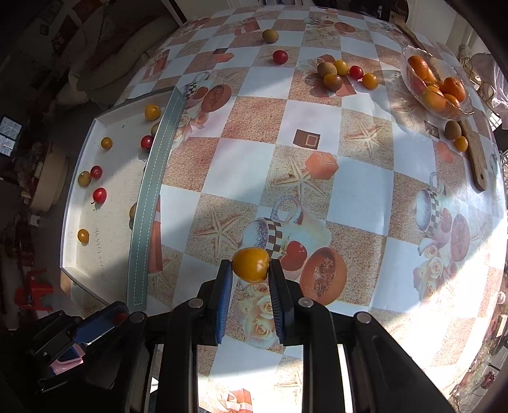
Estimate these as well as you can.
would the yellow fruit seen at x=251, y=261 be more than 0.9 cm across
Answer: yes
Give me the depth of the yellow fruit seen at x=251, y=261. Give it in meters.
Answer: It's roughly 0.109 m from the lens.
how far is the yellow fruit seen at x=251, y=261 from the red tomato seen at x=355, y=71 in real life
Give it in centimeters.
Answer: Around 25.3 cm, point to point.
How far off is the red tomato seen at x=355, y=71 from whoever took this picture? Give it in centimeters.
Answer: 16.6 cm from the camera.
